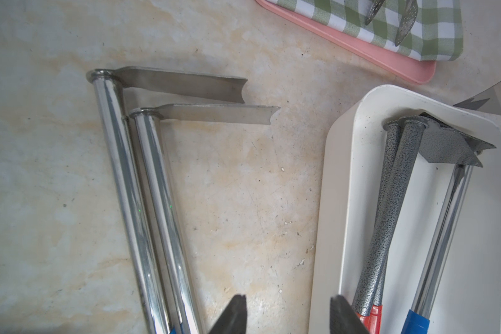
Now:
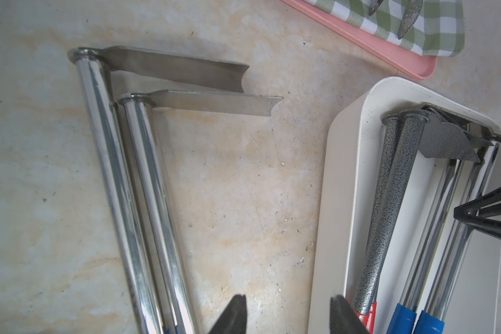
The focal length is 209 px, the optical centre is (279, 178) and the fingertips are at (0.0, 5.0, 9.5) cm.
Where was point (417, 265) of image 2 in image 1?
[428, 270]
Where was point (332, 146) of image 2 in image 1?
[329, 151]
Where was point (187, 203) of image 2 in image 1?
[192, 207]
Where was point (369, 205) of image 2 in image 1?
[372, 208]
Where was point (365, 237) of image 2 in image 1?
[366, 240]
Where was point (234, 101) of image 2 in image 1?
[236, 111]
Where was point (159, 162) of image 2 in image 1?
[165, 170]
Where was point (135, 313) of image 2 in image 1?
[144, 310]
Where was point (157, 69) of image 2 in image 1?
[165, 84]
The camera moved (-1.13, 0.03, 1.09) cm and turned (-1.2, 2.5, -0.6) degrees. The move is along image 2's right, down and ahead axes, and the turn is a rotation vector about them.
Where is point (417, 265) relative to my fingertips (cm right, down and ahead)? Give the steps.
Match in image 1: (428, 270)
Lens distortion: small
Corrected for the turn = (428, 270) rotated by (1.2, -2.5, 0.6) degrees = (413, 264)
Parallax in x = 413 − 417 = -4 px, too small to triangulate
Estimated depth ≈ 27.9 cm
Right of the camera ≈ 18.4 cm
Down from the camera ≈ 10.9 cm
Offset = (right, down, depth) − fingertips = (18.4, 10.9, 27.9) − (0.0, 5.0, 9.5) = (18.4, 5.9, 18.4) cm
Is that point where the fingertips would close? no
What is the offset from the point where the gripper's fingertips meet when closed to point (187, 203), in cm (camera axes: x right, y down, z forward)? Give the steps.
Match in image 1: (192, 207)
Lens distortion: small
Corrected for the turn = (192, 207) rotated by (1.2, -2.5, 0.6) degrees = (181, 202)
Parallax in x = 181 − 187 = -6 px, too small to triangulate
Estimated depth ≈ 21.7 cm
Right of the camera ≈ -9.6 cm
Down from the camera ≈ 2.4 cm
Offset = (right, down, depth) − fingertips = (-9.6, 2.4, 21.7) − (0.0, 5.0, 9.5) = (-9.6, -2.6, 12.2) cm
Is that point where the fingertips would close? no
